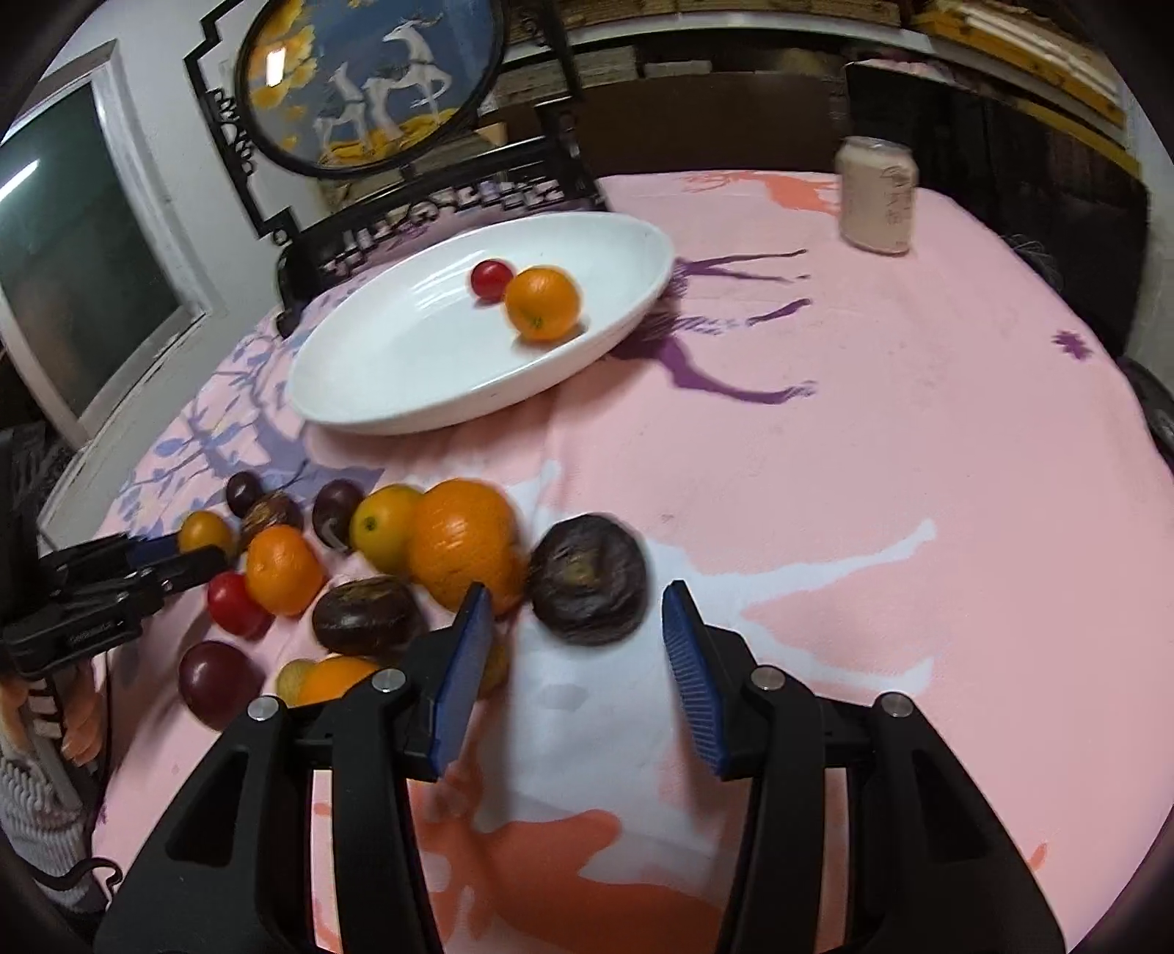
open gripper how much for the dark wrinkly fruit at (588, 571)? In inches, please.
1.4 inches.
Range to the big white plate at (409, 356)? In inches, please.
10.9 inches.
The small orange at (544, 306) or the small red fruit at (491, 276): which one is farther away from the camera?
The small red fruit.
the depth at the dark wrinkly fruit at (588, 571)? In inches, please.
5.1 inches.
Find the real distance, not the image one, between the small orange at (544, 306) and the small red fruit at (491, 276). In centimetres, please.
10.5 centimetres.
